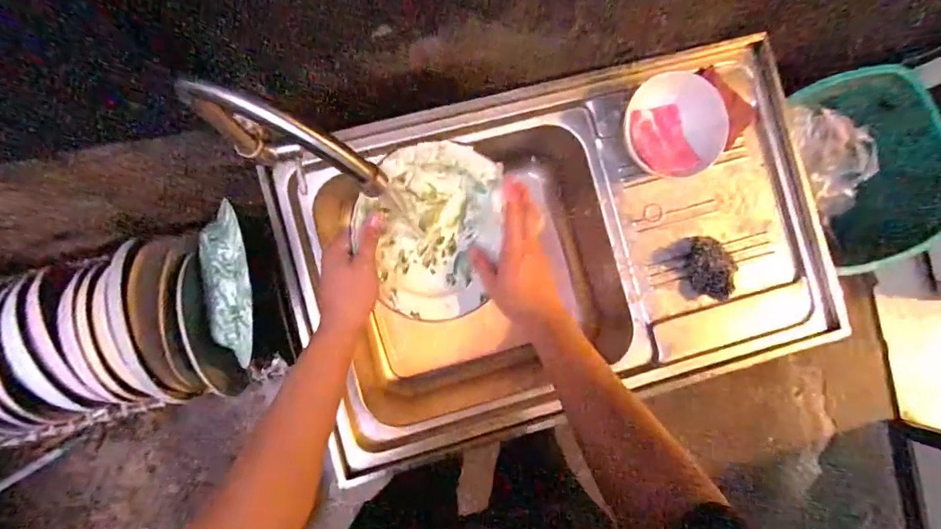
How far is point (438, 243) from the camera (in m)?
0.570
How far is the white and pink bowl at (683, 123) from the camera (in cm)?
69.7
